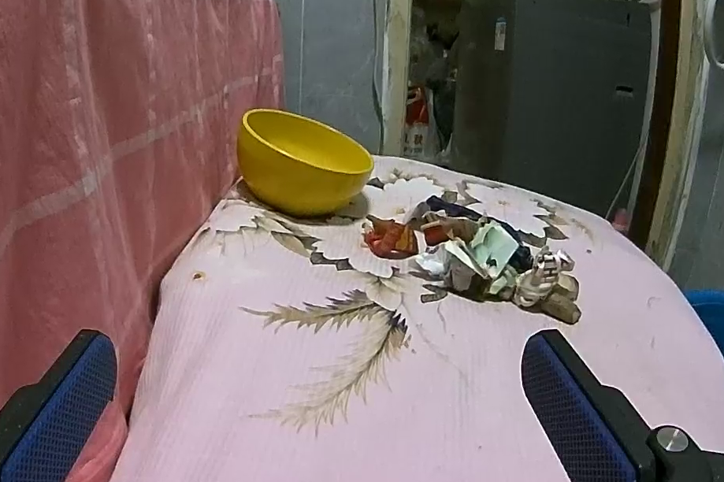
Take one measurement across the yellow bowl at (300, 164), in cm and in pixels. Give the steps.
Physical size ≈ 12.2 cm
Opposite edges: (237, 143), (360, 188)
Size in the image = √((360 - 237)² + (188 - 143)²) = 131 px
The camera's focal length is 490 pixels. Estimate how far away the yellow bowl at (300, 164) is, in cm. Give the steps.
Depth = focal length · physical size / size in the image = 490 · 12.2 / 131 = 45.6 cm
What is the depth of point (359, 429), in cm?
22.7
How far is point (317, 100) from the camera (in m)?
0.92
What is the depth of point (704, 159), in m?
0.88
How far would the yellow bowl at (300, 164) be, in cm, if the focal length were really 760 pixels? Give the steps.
Depth = focal length · physical size / size in the image = 760 · 12.2 / 131 = 70.8 cm
